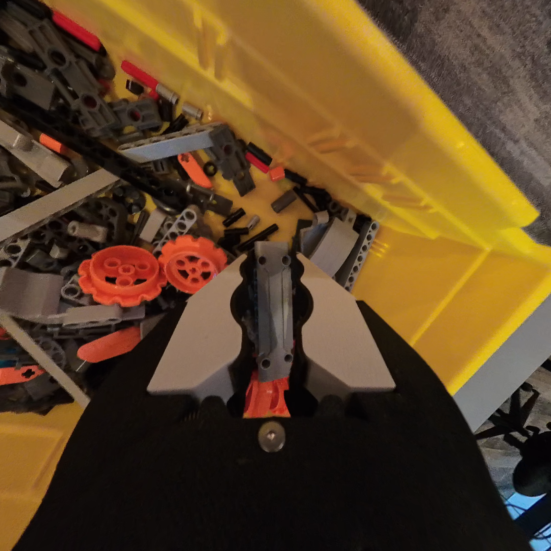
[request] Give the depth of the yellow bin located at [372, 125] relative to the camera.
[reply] 2.7 inches.
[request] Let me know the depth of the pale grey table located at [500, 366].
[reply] 11.8 inches.
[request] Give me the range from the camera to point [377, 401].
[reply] 2.4 inches.
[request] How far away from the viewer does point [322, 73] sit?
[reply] 2.3 inches.
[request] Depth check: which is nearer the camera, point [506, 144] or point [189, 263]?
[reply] Point [189, 263].
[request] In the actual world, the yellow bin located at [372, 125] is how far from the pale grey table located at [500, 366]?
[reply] 15.3 inches.
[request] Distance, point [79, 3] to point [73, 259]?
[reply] 4.2 inches.
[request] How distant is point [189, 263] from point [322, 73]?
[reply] 3.8 inches.
